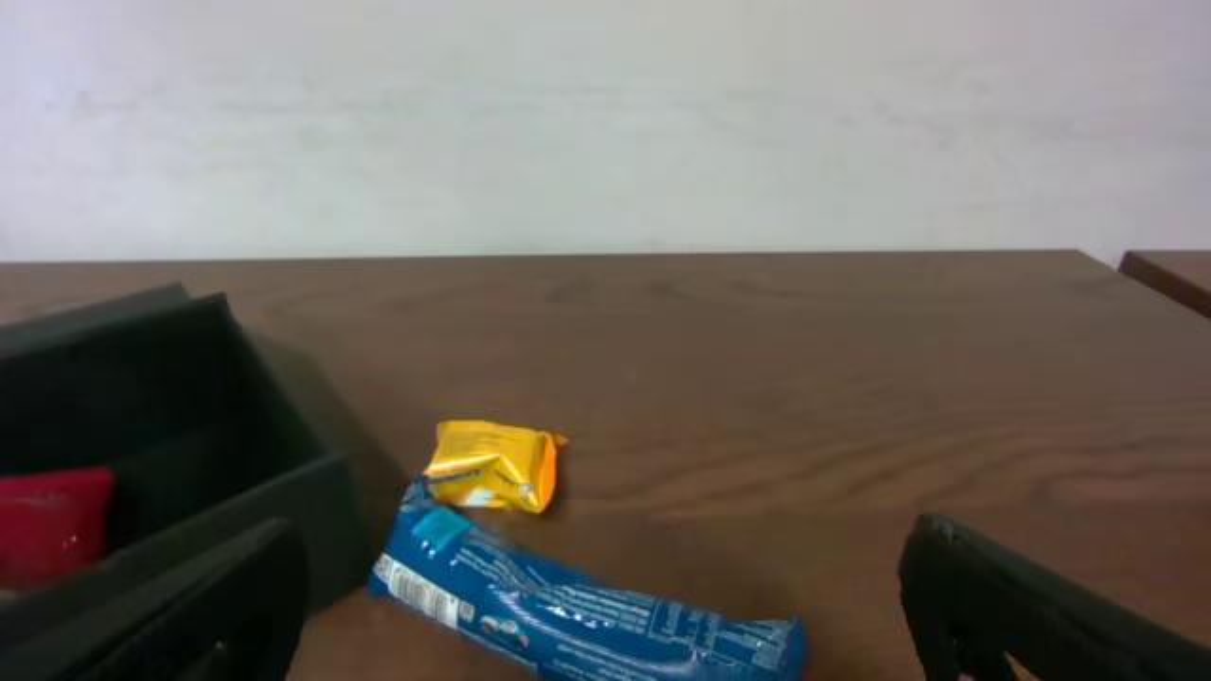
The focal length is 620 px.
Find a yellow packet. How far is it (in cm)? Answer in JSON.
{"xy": [489, 471], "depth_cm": 30.8}
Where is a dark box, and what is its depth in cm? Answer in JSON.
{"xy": [140, 394], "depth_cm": 34.4}
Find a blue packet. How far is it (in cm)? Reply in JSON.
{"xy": [578, 630], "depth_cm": 22.2}
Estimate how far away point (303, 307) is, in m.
0.513
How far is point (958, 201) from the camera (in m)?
0.604
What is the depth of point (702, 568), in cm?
29.0
